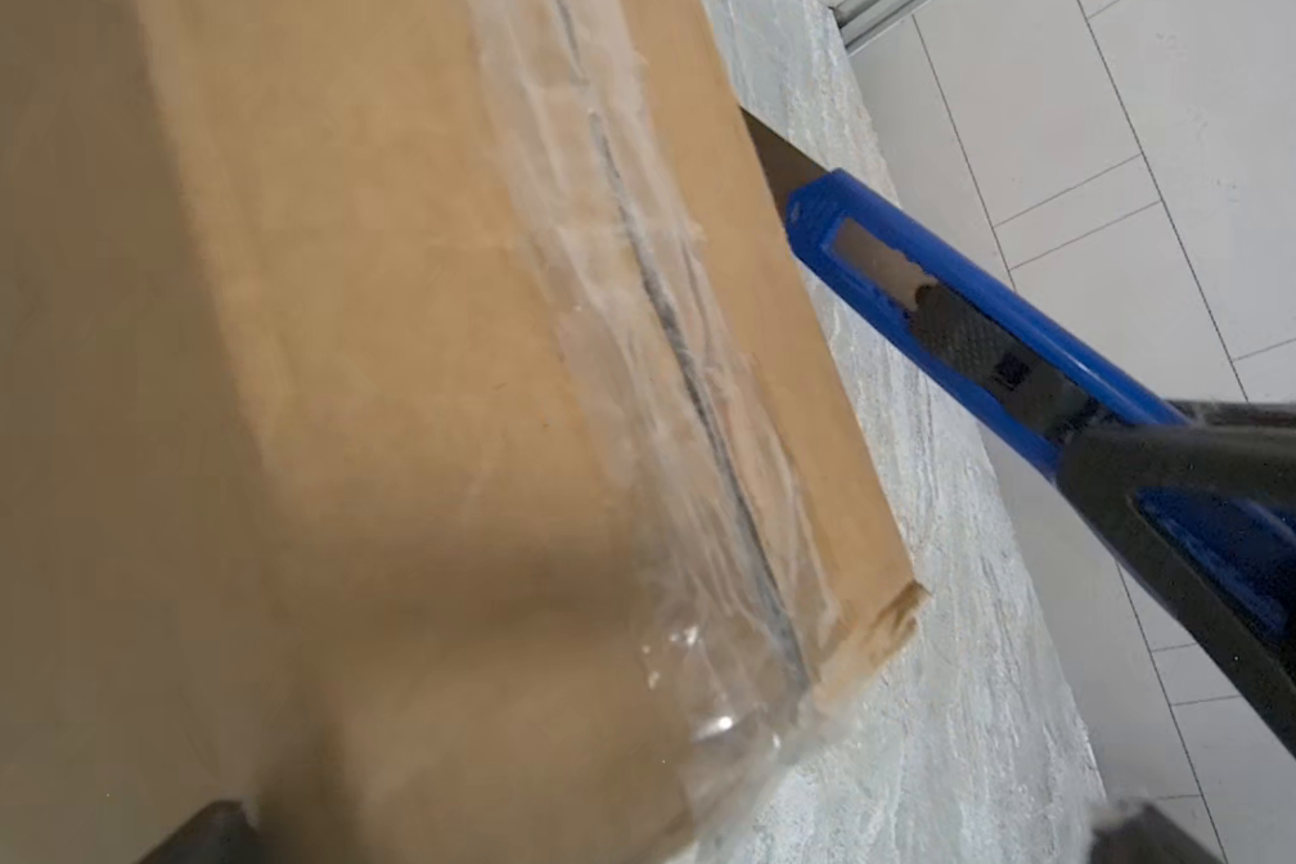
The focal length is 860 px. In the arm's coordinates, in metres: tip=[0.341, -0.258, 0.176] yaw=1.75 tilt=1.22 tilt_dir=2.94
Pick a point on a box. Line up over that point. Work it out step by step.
Box: at (392, 507)
Going straight down, the gripper lands at: (621, 856)
Error right in the image ~ -0.034 m
Error up in the image ~ 0.029 m
Image right, in the arm's axes = (cos(yaw), sin(yaw)) = (cos(1.75), sin(1.75)) = (-0.178, 0.984)
Image up, in the arm's axes = (-sin(yaw), cos(yaw)) = (-0.984, -0.178)
Move = error right * image right + error up * image up = -0.034 * (-0.178, 0.984) + 0.029 * (-0.984, -0.178) = (-0.022, -0.039) m
Goal = tip + move = (0.341, -0.258) + (-0.022, -0.039) = (0.319, -0.297) m
Distance to move = sqrt((-0.022)**2 + (-0.039)**2) = 0.045 m
Already lined up (within 0.02 m)? 0.045 >= 0.02, so no
